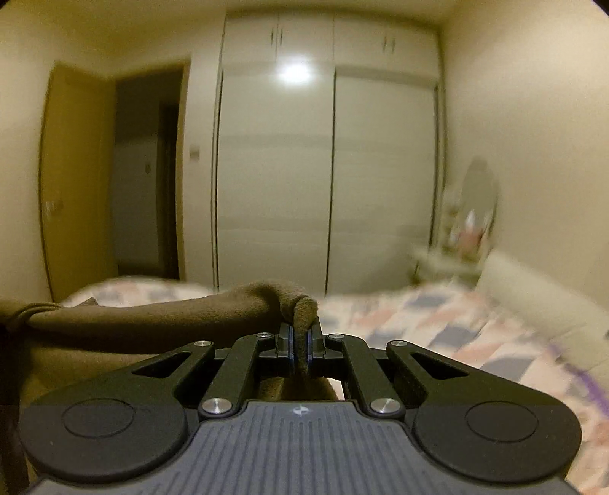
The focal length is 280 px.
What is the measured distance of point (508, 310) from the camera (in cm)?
95.7

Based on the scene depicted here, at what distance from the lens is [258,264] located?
2.165 m

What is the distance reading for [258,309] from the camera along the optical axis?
144mm

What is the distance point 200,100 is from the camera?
183.9cm

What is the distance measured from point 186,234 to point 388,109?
1.820 meters

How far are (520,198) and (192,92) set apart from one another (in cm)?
231.6

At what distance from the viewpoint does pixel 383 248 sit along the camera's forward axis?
6.965ft

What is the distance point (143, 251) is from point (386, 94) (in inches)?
122.48

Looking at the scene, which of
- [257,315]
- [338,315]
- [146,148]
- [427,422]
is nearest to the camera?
[427,422]

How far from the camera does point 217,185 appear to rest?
6.593ft

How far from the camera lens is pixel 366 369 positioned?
0.074m

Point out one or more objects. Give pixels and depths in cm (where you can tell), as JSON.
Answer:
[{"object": "open wooden door", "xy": [76, 183], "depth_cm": 157.8}, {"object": "round mirror", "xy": [476, 213]}, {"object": "brown garment", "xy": [152, 320]}]

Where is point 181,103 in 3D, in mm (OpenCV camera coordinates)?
(-963, -1222, 1837)

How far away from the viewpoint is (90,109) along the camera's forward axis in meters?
1.557

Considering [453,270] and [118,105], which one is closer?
[453,270]

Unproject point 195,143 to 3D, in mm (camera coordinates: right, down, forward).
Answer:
(-823, -880, 1922)

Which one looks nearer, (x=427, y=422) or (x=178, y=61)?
(x=427, y=422)

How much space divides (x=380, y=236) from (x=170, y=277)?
97.39 inches
